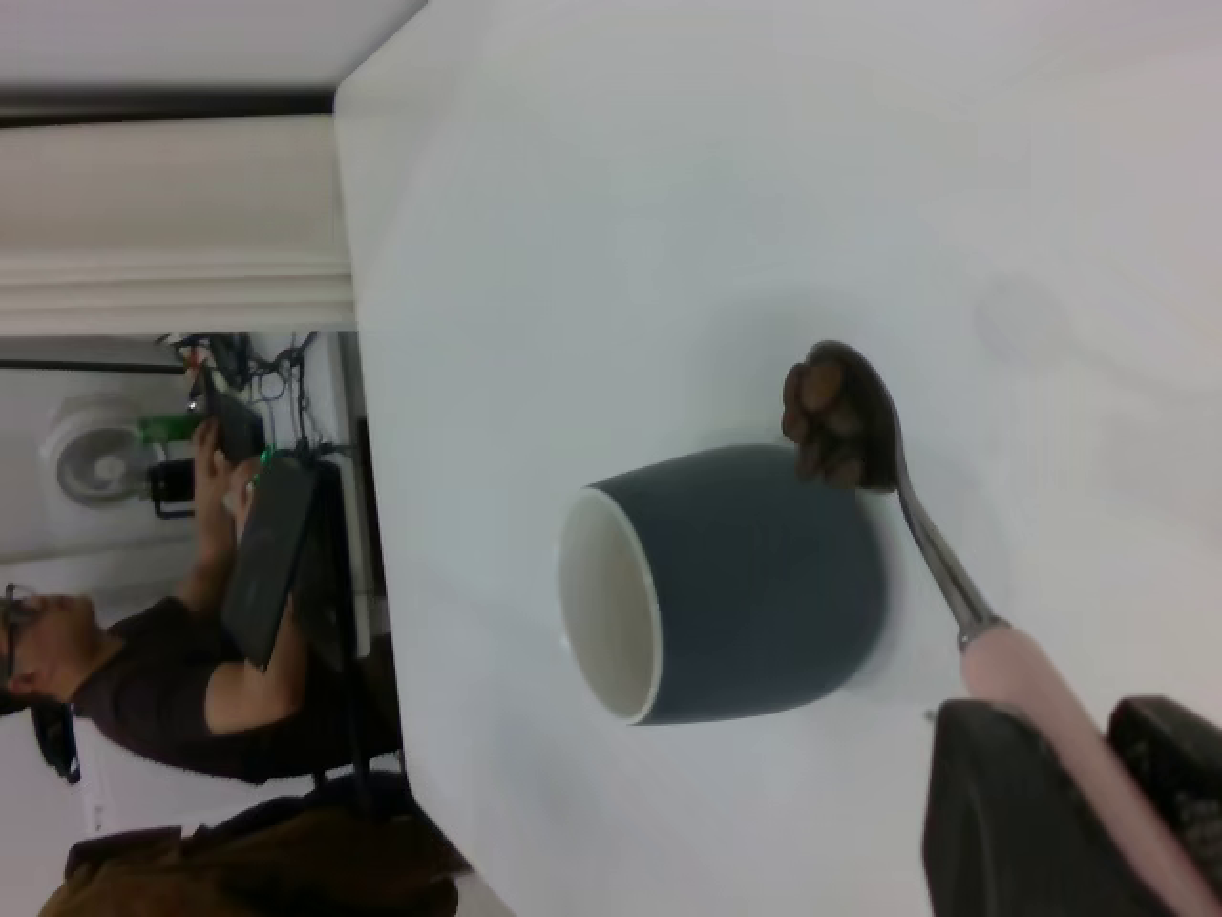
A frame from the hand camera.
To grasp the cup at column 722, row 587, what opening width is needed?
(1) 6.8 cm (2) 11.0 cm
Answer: (2)
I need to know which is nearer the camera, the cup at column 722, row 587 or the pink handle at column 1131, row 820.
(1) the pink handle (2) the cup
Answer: (1)
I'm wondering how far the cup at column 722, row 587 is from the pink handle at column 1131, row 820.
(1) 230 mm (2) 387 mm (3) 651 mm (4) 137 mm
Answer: (1)
